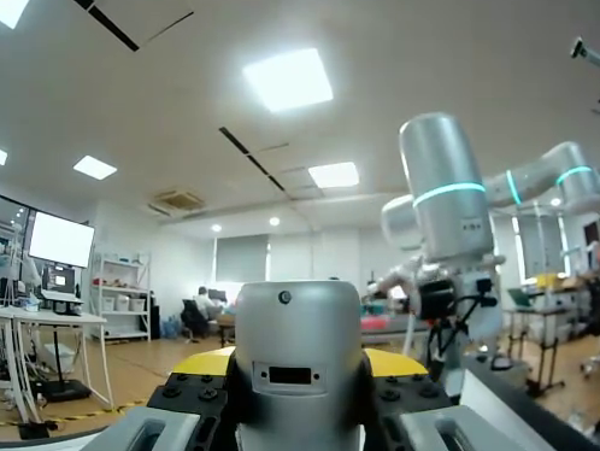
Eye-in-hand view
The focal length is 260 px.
What's the straight distance from pixel (175,156) over to pixel (246,45)? (in feet) Answer in JSON.
=> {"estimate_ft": 6.1}
Check whether pixel (129,70) lies at a greater depth than pixel (381,173). Answer in JSON.
=> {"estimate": false}
Which lies at the greater depth: pixel (243,142) or pixel (370,59)? Answer in JSON.
=> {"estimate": "pixel (243,142)"}
Tell me how far into the scene pixel (221,208) sits, measured from the camera. (in feet) Answer in JSON.
=> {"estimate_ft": 15.2}
Tell me whether pixel (175,156) is closer to the camera than pixel (246,45). Answer in JSON.
=> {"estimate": false}
